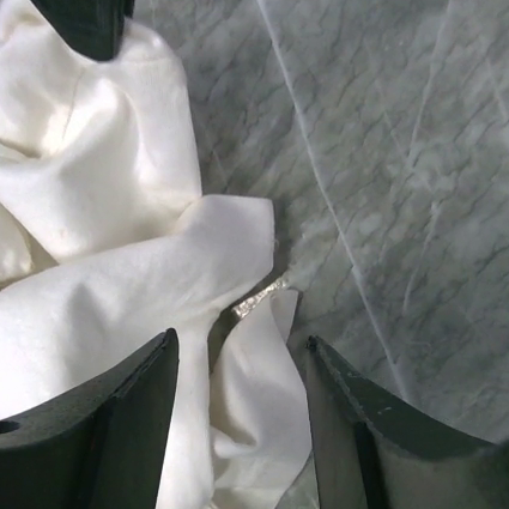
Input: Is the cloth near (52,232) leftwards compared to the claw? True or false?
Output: true
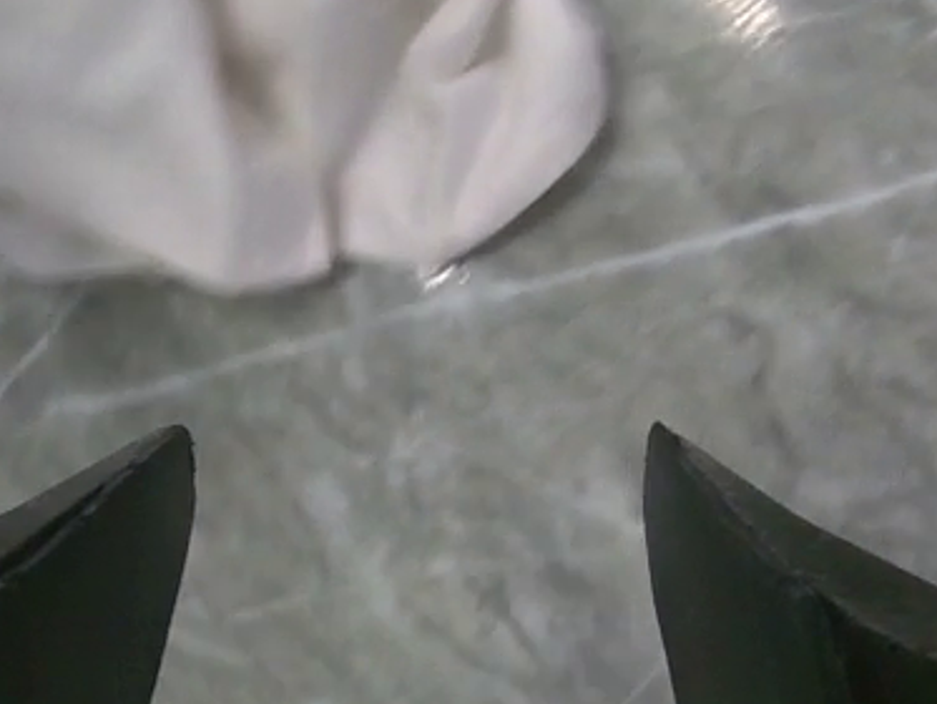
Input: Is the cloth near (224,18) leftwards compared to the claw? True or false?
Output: true
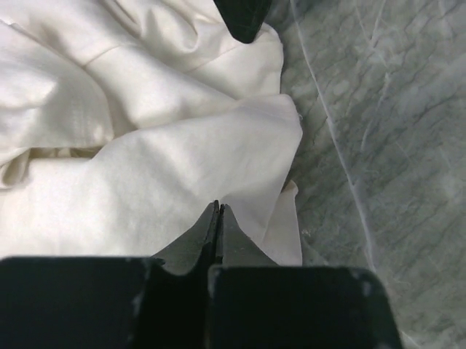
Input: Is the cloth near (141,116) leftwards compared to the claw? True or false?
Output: true
